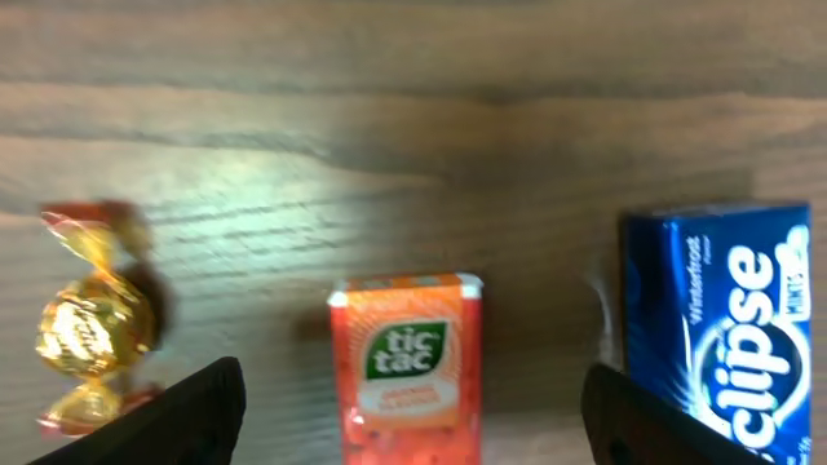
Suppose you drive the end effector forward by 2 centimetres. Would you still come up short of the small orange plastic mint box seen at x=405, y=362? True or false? false
